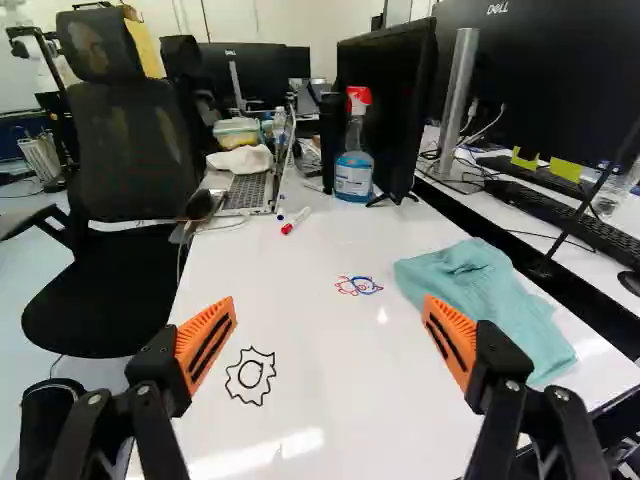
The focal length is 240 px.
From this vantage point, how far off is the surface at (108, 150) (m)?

Approx. 0.684 meters

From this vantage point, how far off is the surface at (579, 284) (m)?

Approx. 0.423 meters

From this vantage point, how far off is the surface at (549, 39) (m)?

Approx. 0.478 meters

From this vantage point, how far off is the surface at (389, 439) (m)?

Approx. 0.238 meters

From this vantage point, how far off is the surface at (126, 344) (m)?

Approx. 0.637 meters

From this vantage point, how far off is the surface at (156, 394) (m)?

Approx. 0.100 meters

